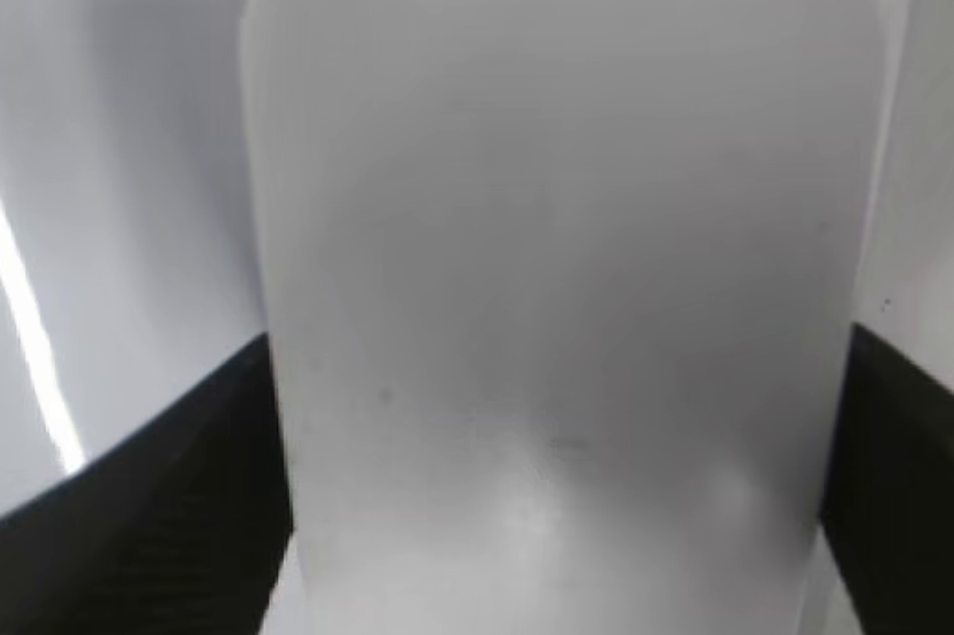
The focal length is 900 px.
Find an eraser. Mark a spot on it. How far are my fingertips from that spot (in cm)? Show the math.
Where the fingertips would meet: at (557, 389), depth ≈ 12.1 cm
Eraser: at (563, 271), depth ≈ 9.4 cm
Forward = object depth - fingertip depth = 9.4 - 12.1 = -2.7 cm
Right of the fingertips ≈ 0.1 cm
Down from the fingertips ≈ -1.8 cm
Distance = √(forward² + right² + down²) = √((-2.7)² + 0.1² + (-1.8)²) = 3.2 cm
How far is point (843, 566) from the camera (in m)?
0.110
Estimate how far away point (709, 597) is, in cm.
11.1
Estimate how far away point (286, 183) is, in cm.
9.1
